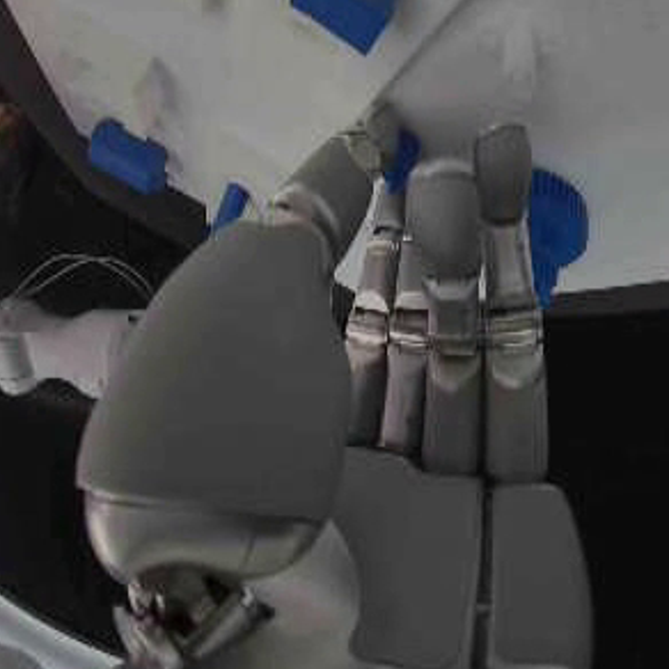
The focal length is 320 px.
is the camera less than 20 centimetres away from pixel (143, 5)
yes
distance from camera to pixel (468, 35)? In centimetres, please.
6 centimetres
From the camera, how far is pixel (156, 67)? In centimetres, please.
11 centimetres
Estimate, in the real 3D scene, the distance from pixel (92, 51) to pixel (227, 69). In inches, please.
3 inches
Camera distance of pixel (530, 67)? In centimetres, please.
6 centimetres
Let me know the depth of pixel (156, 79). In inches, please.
5 inches
